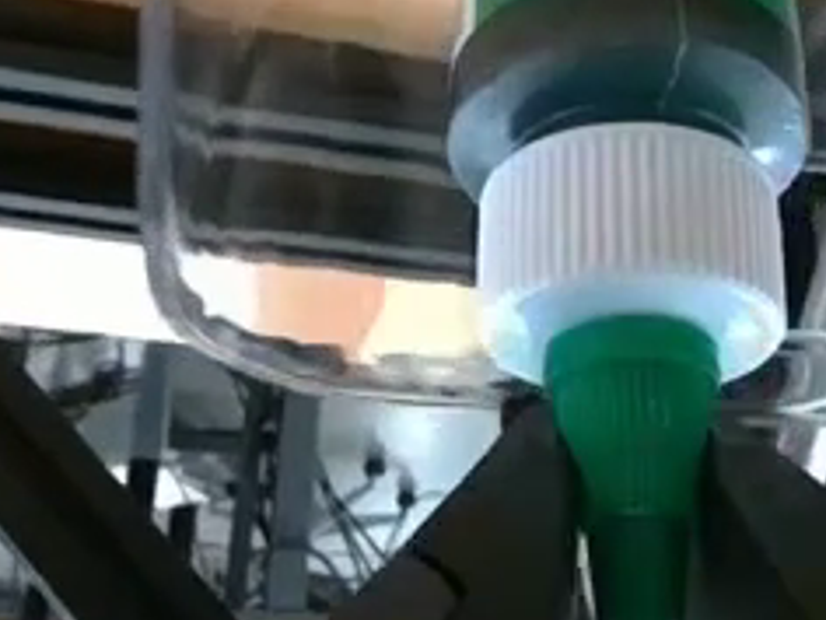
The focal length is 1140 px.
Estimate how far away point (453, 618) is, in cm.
6.5
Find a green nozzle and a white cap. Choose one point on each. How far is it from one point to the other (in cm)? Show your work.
Green nozzle: at (631, 380), depth ≈ 9.6 cm
White cap: at (631, 204), depth ≈ 9.7 cm
Offset in the image plane ≈ 1.5 cm
Depth offset = 9.7 - 9.6 = 0.1 cm
Total distance = √(offset in the image plane² + depth offset²) = √(1.5² + 0.1²) = 1.5 cm
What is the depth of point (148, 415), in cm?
235.7
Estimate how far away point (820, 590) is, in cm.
7.0
